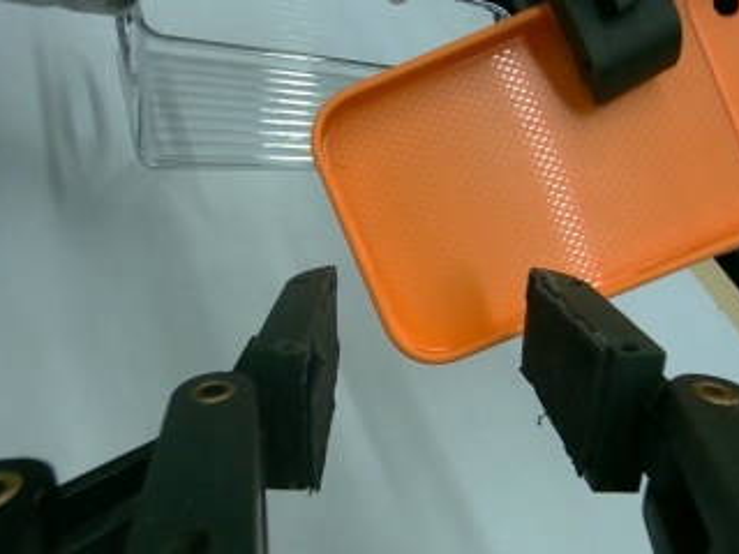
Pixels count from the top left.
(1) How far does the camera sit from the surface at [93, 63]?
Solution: approx. 0.278 m
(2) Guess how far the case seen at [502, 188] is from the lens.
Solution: approx. 0.130 m
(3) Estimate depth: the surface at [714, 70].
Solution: approx. 0.126 m
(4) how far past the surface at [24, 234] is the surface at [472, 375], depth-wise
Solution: approx. 0.045 m
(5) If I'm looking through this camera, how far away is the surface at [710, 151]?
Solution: approx. 0.126 m
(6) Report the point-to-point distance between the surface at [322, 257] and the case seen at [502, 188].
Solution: approx. 0.146 m
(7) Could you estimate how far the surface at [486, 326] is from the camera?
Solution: approx. 0.130 m
